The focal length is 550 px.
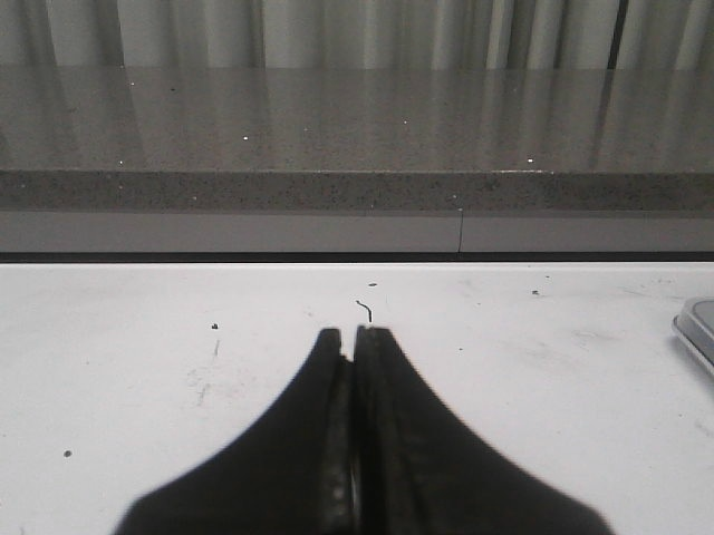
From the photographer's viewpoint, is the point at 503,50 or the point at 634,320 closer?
the point at 634,320

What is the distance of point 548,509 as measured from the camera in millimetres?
59

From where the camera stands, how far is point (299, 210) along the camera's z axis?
52.7 cm

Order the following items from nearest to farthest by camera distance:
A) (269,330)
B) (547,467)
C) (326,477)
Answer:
(326,477) < (547,467) < (269,330)

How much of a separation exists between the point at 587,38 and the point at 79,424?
1079 mm

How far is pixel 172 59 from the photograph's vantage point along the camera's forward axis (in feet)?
3.688

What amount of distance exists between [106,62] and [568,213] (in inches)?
39.23

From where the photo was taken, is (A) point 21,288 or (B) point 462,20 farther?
(B) point 462,20

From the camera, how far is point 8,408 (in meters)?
0.359

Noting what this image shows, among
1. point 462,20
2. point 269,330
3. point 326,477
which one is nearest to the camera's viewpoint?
point 326,477

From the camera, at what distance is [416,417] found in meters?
0.082

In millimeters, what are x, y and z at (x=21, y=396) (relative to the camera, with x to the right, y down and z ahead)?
(-226, 103, 370)

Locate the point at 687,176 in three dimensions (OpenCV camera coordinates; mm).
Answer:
(304, -61, 508)

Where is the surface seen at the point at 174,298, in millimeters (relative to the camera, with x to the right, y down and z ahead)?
(-163, 49, 488)

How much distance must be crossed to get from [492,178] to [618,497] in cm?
28.9

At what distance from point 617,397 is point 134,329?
36.3 centimetres

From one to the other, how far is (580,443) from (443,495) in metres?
0.315

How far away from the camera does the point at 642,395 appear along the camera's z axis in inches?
14.74

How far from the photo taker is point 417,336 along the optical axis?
438 mm

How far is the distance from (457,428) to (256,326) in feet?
1.264

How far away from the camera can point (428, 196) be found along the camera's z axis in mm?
519

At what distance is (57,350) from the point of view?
417mm

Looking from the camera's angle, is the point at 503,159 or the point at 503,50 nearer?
the point at 503,159
